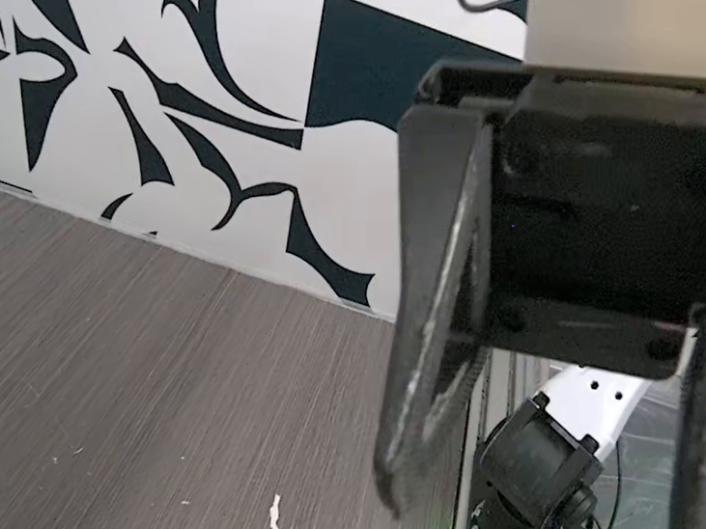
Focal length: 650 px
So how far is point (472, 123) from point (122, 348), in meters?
0.572 m

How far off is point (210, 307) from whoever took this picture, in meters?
0.718 m from the camera.

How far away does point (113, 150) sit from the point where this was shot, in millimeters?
Roughly 821 mm.

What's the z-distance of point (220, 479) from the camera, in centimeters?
Close to 55.0 cm.

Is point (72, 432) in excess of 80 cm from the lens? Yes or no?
no

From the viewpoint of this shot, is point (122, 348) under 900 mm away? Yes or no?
yes

